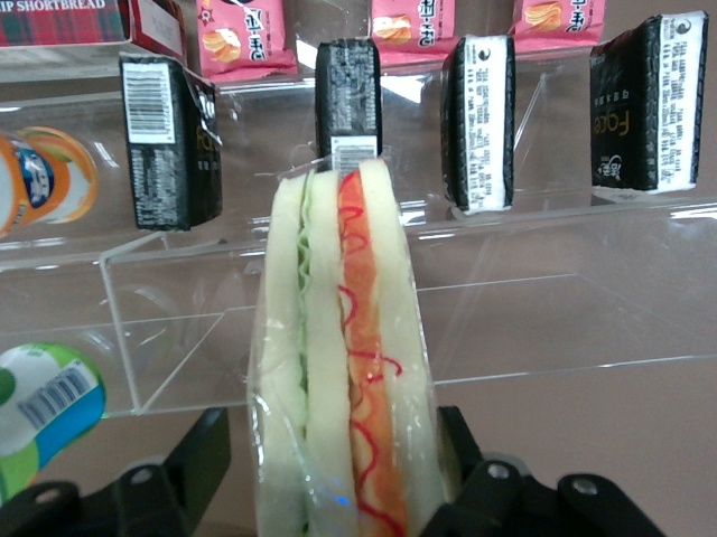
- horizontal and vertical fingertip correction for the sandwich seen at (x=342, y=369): 0.003 m right, then 0.025 m up
